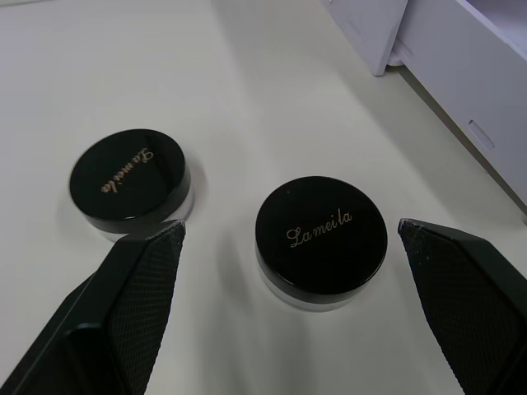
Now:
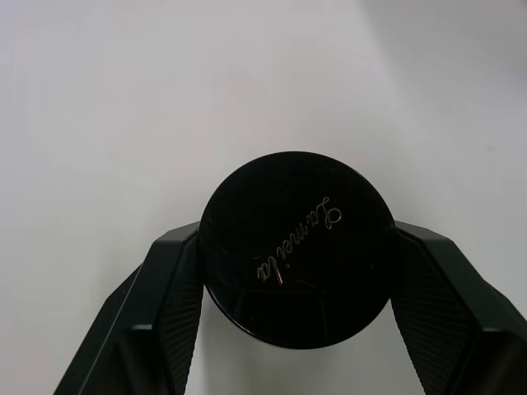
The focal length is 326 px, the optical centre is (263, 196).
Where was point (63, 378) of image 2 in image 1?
on the gripper
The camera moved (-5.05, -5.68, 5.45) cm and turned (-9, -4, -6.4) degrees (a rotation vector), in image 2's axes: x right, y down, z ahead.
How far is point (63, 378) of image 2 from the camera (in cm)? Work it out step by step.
Match in image 1: it moves with the camera, so can't triangulate
Depth: about 5.2 cm
